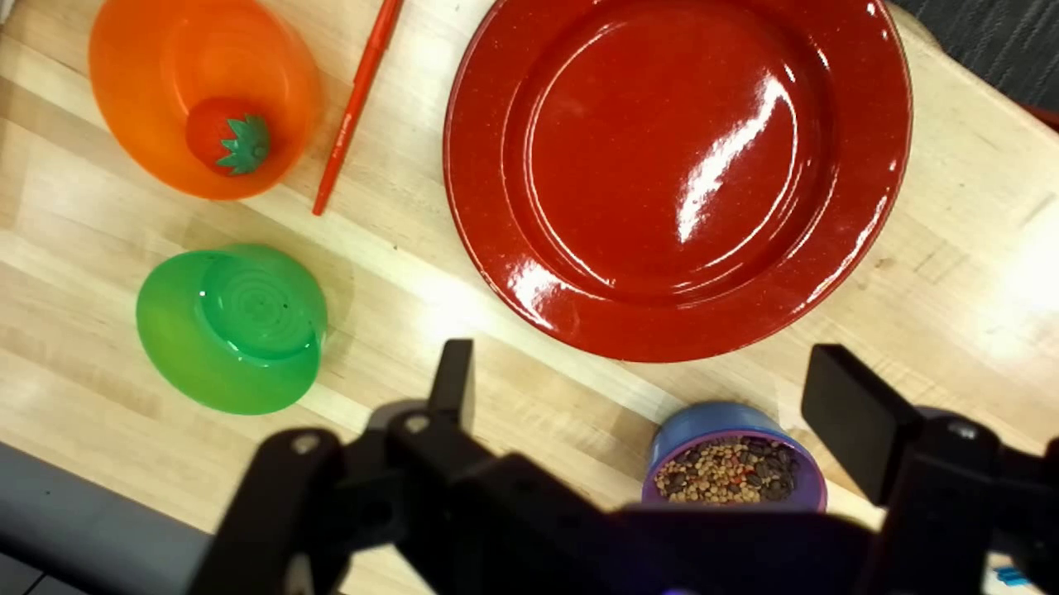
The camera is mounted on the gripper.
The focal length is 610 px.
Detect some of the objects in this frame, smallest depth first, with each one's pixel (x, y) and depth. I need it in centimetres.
1. red toy strawberry: [227, 135], 34.2 cm
2. red pen: [377, 42], 34.8 cm
3. orange bowl: [152, 61], 35.4 cm
4. red plate: [639, 180], 37.3 cm
5. blue cup: [694, 425], 41.0 cm
6. green bowl: [237, 329], 43.9 cm

